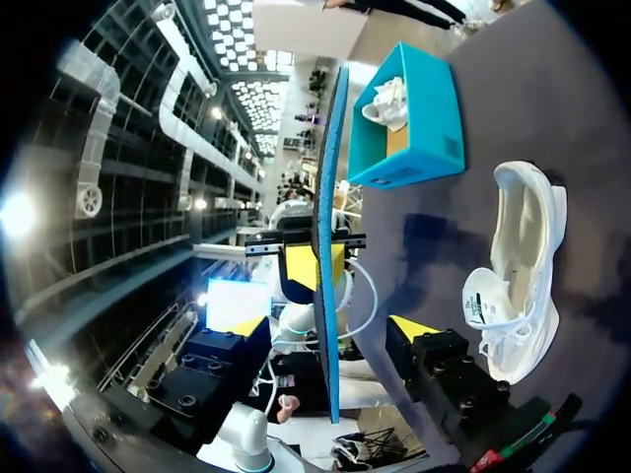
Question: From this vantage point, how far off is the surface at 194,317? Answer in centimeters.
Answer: ~590.7 cm

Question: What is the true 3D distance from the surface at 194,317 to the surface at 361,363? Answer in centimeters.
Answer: ~716.3 cm

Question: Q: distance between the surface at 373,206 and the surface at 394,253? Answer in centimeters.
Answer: ~25.3 cm

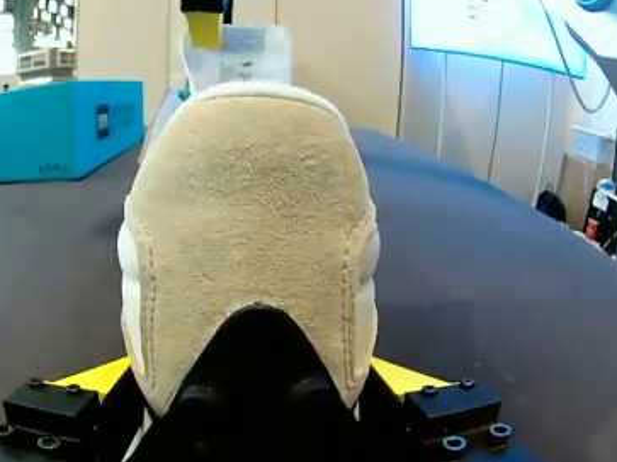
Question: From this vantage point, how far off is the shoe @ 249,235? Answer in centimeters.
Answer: ~7.8 cm

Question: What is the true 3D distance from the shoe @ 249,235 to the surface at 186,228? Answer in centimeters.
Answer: ~1.4 cm

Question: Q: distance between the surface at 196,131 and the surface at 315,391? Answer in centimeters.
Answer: ~6.1 cm

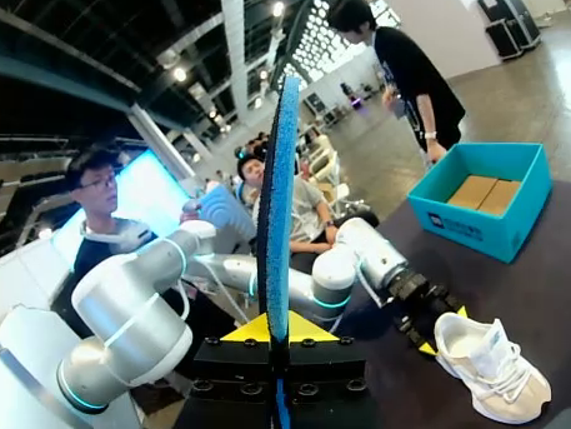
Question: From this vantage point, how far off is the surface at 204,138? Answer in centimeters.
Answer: ~689.4 cm

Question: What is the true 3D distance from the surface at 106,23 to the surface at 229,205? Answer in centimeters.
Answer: ~392.2 cm

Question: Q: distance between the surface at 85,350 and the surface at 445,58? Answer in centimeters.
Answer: ~660.8 cm

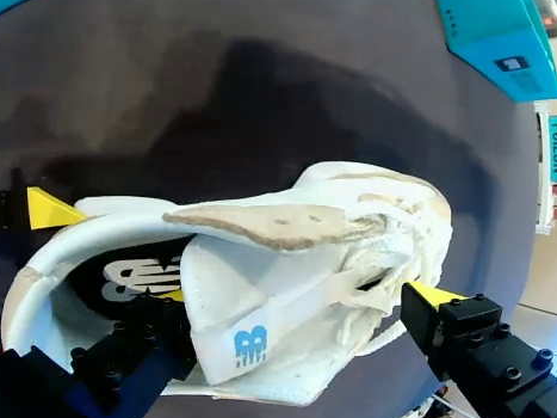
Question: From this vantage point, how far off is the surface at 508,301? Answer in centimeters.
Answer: ~45.5 cm

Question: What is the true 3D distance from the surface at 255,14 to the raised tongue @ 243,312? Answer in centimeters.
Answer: ~19.9 cm

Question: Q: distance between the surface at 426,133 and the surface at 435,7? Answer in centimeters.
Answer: ~22.2 cm

